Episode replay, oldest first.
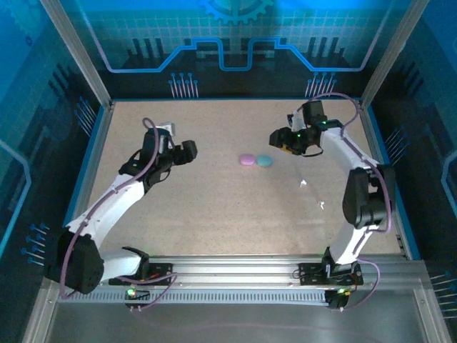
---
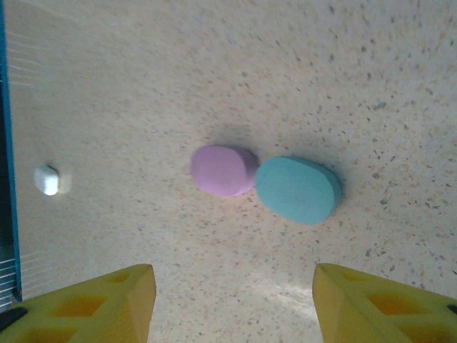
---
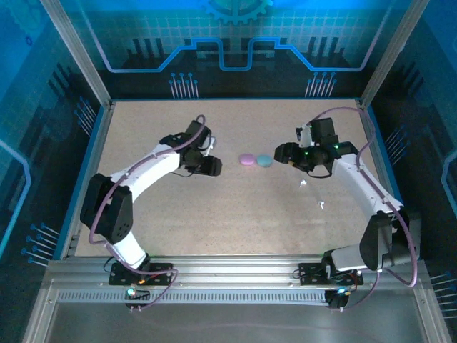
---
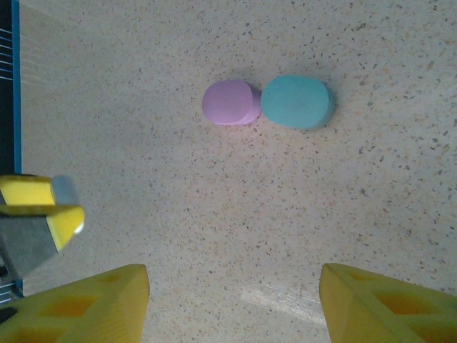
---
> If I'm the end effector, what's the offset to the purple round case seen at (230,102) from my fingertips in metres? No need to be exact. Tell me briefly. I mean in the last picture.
It needs 0.00 m left, 0.02 m up and 0.19 m forward.
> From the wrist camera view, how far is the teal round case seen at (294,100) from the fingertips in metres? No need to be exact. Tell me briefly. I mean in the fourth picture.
The fingertips are 0.17 m from the teal round case seen at (294,100).
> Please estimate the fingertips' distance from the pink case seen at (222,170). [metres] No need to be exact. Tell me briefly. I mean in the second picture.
It measures 0.14 m.
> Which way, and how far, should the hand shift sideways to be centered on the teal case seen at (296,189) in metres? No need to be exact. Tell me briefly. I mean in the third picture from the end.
Close to 0.04 m right.
